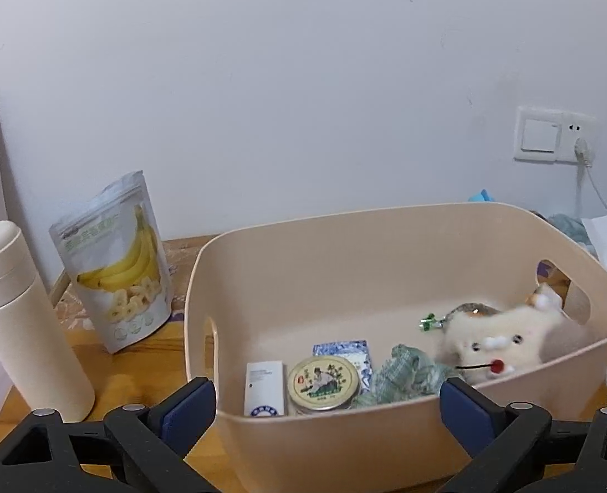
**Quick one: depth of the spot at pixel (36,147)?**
50.8 centimetres

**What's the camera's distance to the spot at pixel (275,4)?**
46.5 centimetres

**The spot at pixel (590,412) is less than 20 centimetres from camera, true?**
no

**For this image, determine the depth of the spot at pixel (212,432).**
29.7 centimetres

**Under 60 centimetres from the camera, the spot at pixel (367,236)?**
yes

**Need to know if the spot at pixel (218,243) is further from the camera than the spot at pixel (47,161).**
no

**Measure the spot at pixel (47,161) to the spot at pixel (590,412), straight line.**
72.5 centimetres

